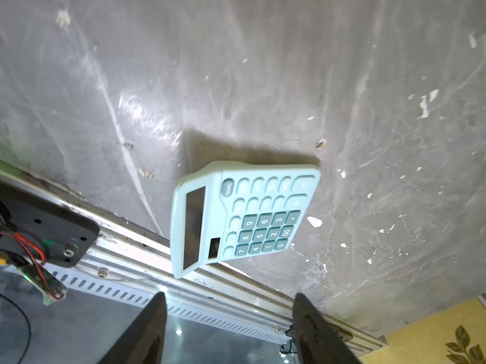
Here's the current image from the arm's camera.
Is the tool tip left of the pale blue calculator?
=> Yes.
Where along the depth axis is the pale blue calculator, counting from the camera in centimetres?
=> 19.9 cm.
